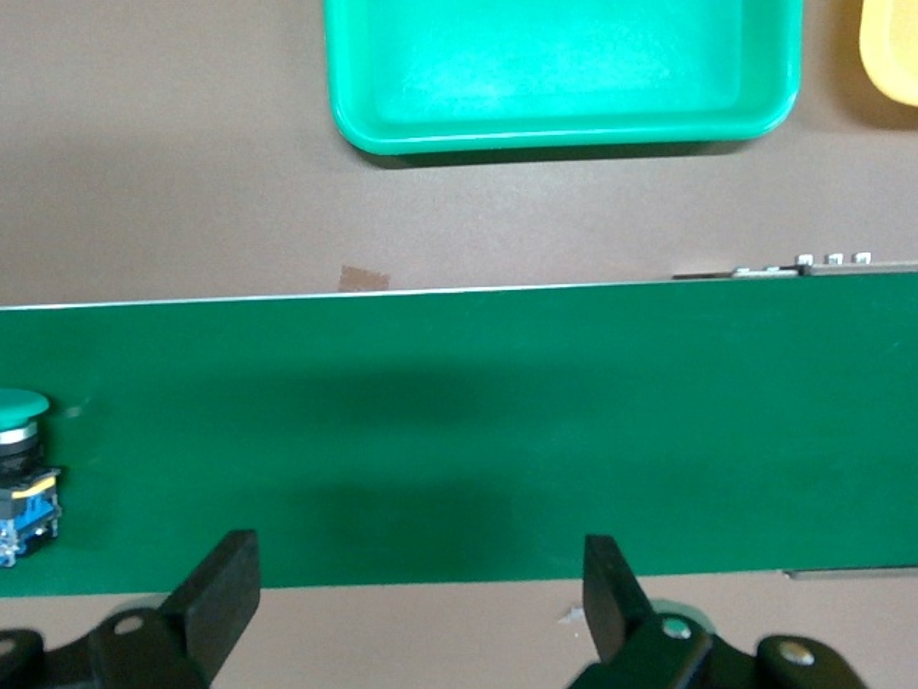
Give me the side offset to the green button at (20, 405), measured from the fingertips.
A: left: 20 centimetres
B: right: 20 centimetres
A
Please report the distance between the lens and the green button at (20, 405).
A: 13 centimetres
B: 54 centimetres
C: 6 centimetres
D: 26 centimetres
D
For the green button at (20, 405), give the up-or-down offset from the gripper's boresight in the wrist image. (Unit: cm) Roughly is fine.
up: 2 centimetres
